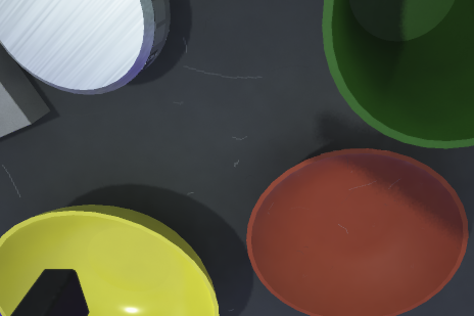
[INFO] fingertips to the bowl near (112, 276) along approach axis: 16.9 centimeters
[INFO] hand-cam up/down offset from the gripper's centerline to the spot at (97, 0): 4.7 centimeters up
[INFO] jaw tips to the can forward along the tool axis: 13.7 centimeters
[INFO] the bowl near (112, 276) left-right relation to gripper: Left
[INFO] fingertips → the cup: 14.9 centimeters
